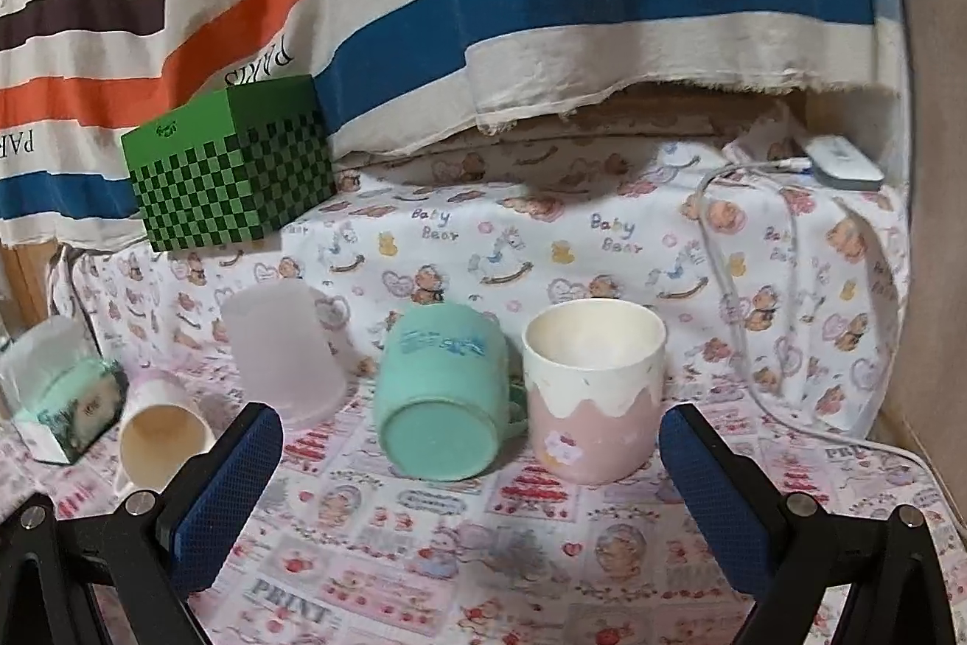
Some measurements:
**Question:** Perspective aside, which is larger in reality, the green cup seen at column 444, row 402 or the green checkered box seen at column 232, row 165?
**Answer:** green checkered box

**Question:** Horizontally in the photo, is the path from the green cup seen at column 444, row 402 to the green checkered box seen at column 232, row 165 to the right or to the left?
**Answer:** left

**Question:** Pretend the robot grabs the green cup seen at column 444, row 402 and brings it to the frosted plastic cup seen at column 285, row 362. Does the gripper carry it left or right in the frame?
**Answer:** left

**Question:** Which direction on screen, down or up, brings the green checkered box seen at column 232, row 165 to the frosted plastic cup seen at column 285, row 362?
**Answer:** down

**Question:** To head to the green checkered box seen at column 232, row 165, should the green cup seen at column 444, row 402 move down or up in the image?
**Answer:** up

